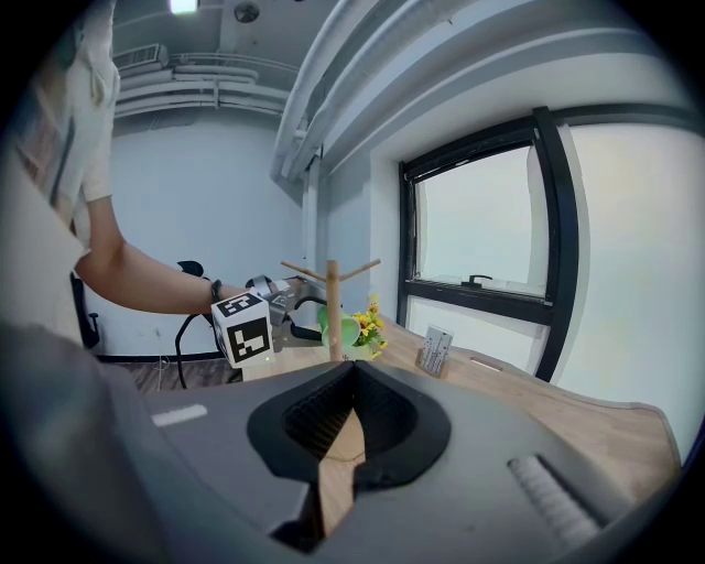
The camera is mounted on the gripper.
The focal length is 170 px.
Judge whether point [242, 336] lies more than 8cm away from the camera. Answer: yes
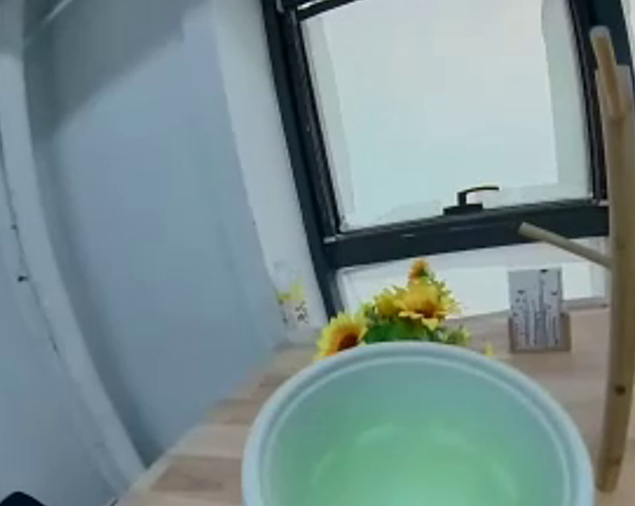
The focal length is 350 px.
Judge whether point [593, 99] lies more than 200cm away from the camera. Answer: no
